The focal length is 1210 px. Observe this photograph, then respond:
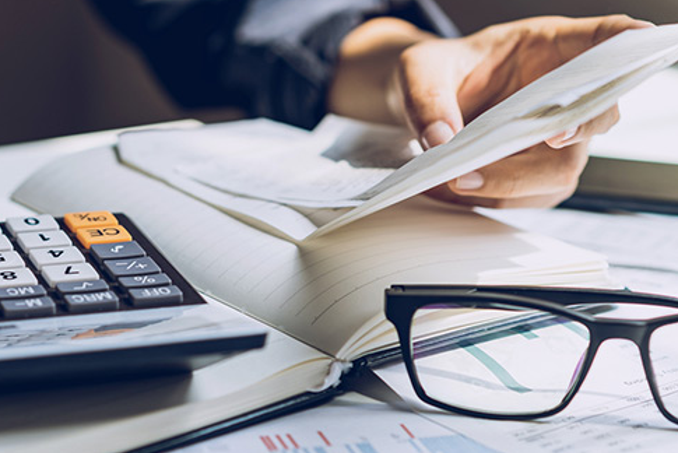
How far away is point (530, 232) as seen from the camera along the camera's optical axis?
1.96ft

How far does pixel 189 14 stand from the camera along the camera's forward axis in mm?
1063

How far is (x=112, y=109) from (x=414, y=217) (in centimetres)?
152

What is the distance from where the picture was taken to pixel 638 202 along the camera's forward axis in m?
0.74

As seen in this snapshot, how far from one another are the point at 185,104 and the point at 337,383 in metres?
0.63

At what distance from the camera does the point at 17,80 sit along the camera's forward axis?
2104 mm

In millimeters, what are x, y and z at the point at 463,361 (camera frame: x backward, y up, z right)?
(-520, -57, 52)

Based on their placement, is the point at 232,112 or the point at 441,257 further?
the point at 232,112

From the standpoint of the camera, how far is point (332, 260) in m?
0.54

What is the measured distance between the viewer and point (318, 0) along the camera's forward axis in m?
0.95

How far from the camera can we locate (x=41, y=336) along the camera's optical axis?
44cm

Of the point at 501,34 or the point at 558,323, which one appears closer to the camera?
the point at 558,323

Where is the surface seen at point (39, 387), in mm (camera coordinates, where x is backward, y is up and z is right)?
(-444, -60, -110)

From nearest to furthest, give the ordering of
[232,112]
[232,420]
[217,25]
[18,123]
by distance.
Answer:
[232,420] < [217,25] < [232,112] < [18,123]

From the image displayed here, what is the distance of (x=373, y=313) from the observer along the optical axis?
51 centimetres

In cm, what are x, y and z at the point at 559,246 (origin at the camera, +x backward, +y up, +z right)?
(-58, -1, 10)

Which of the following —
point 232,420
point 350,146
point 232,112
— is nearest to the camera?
point 232,420

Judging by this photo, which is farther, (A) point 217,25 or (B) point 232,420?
(A) point 217,25

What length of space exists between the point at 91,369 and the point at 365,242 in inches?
6.7

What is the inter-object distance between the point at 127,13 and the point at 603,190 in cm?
57

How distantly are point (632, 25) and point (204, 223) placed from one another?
0.25 metres

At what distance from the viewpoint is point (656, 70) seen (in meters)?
0.54

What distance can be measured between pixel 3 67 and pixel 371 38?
1346 millimetres
